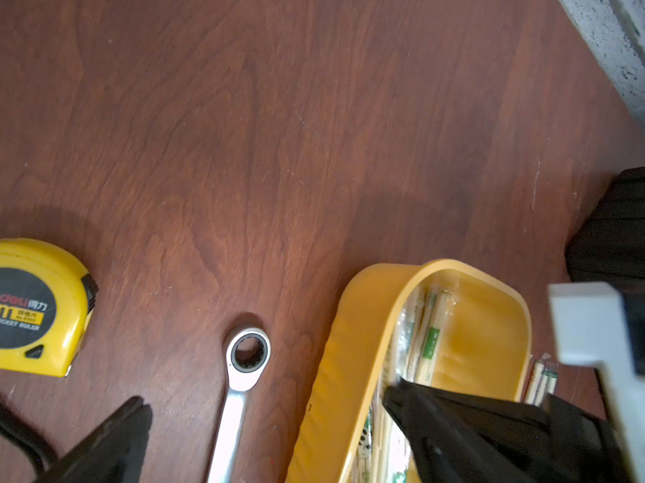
By how much, and which way, is the yellow storage box at pixel column 481, row 366 off to the side of the gripper? Measure in inches. 7 right
how far do the fingers have to go forward to get to the yellow storage box at pixel column 481, row 366
Measure in inches. 4
Which side of the fingers is the silver wrench on, and how far over? Measure in inches. 1 left
Should the hand be moved left or right to match up with the tape measure? left
Going 2 inches along the direction the fingers point: short of the silver wrench still? yes
Do the fingers need to come up or go down in the wrist cam's view to aim at the tape measure? up
